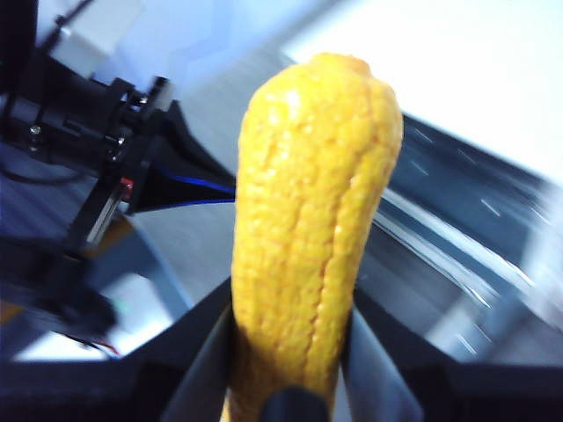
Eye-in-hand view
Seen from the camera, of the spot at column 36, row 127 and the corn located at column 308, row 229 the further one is the spot at column 36, row 127.
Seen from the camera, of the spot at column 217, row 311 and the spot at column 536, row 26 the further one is the spot at column 536, row 26.
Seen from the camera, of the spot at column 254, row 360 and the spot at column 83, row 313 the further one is the spot at column 83, row 313.
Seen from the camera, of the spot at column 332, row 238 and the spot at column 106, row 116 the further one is the spot at column 106, row 116.
